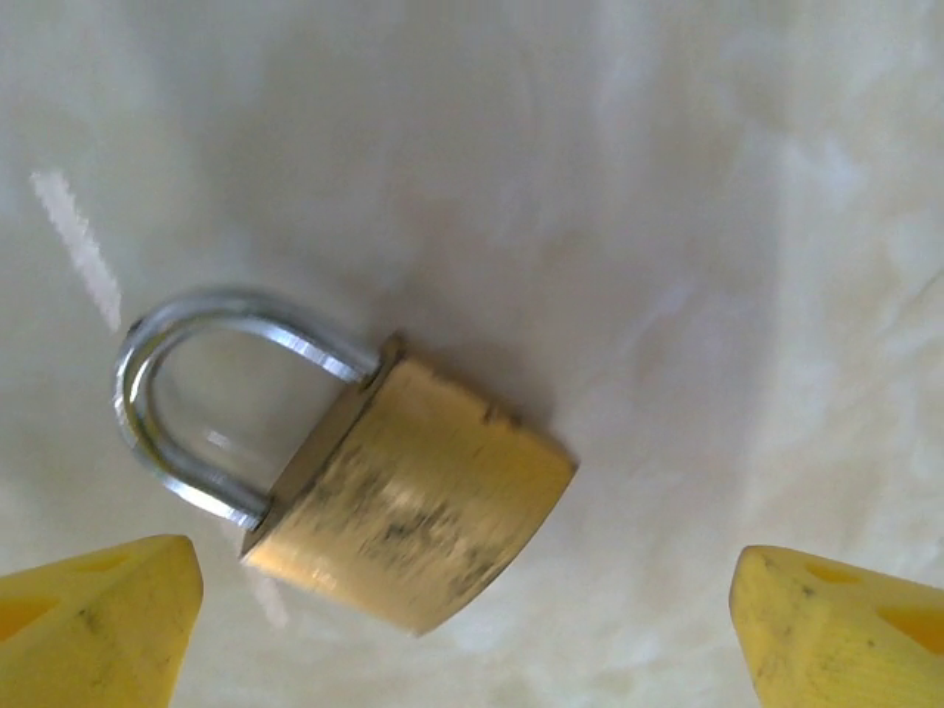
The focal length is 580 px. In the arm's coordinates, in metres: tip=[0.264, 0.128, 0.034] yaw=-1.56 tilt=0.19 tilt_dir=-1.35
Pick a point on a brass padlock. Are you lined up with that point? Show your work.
Brass padlock: at (413, 509)
Where the gripper would land: (462, 550)
Error right in the picture ≈ -0.008 m
Error up in the picture ≈ 0.008 m
Picture right, in the arm's axes = (cos(yaw), sin(yaw)) = (cos(-1.56), sin(-1.56)) = (0.011, -1.000)
Picture up, in the arm's axes = (-sin(yaw), cos(yaw)) = (1.000, 0.011)
Move = error right · picture right + error up · picture up = -0.008 · (0.011, -1.000) + 0.008 · (1.000, 0.011) = (0.008, 0.008) m
Target = tip + move = (0.264, 0.128) + (0.008, 0.008) = (0.272, 0.136) m
Length of the move = √(0.008² + 0.008²) = 0.011 m
Lined up (within 0.02 m)? 0.011 < 0.02, so yes
